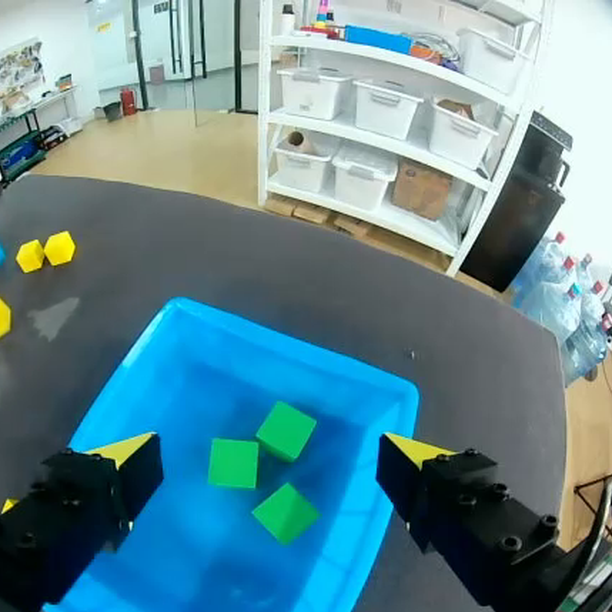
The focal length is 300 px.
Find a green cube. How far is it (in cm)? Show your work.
Position in the image: (286, 431)
Edges: (265, 420), (305, 443)
Span in the image = sqrt((305 - 265)^2 + (443 - 420)^2) = 46 px
Physical span: about 2.9 cm
Distance from the camera = focal length * physical span / span in the image = 300 * 2.9 / 46 = 18.9 cm
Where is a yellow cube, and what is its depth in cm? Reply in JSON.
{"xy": [60, 246], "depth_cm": 29.7}
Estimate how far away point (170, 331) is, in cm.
19.5
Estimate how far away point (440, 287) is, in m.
0.31
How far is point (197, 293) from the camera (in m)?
0.29
